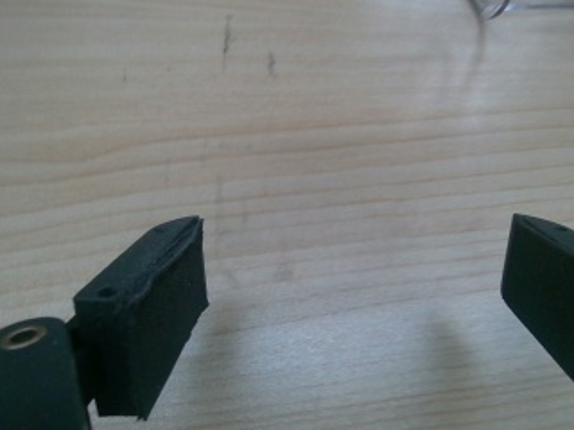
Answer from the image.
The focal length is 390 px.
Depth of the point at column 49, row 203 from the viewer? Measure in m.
0.14 m.
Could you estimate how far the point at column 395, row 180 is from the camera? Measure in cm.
14 cm.
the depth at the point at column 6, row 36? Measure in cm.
19 cm.
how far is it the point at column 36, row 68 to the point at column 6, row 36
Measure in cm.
3 cm.
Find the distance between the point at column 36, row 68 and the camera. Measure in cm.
18 cm.
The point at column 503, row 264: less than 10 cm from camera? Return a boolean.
False
